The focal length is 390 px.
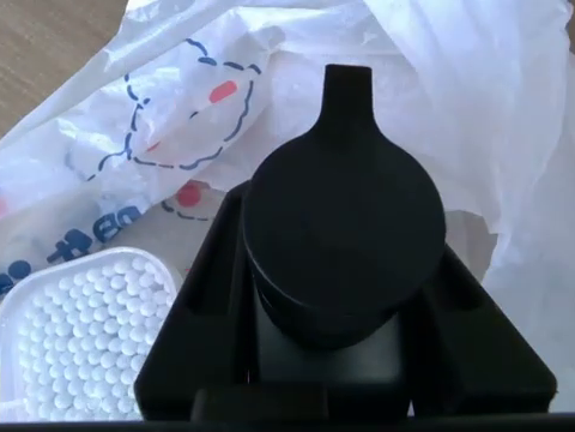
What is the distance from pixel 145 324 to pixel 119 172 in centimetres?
9.4

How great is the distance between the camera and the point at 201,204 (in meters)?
0.208

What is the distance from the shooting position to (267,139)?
0.206 m

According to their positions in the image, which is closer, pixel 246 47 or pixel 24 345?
pixel 24 345

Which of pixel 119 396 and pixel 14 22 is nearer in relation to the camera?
pixel 119 396

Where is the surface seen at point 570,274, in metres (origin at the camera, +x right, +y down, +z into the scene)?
(0.083, 0.017, 0.116)

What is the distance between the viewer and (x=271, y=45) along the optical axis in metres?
0.178

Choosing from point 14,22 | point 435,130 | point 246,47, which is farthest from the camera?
point 14,22

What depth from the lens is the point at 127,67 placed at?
168mm

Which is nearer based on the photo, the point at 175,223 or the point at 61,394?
the point at 61,394

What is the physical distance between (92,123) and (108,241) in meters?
0.066

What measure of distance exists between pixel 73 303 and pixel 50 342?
1.3cm

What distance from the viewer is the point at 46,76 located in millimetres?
244

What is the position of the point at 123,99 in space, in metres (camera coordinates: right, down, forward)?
(-0.073, -0.052, 0.171)

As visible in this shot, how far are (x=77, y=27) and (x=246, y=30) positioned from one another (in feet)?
0.504

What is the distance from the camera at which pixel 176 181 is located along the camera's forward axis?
199 millimetres

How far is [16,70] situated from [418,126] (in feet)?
0.833

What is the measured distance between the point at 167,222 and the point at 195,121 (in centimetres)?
5.7

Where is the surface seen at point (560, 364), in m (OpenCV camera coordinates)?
(0.084, 0.046, 0.121)

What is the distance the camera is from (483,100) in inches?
3.99

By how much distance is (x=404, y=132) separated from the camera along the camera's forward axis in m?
0.163

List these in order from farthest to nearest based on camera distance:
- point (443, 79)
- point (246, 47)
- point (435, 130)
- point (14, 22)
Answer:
1. point (14, 22)
2. point (246, 47)
3. point (435, 130)
4. point (443, 79)

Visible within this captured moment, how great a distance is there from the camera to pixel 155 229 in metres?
0.207
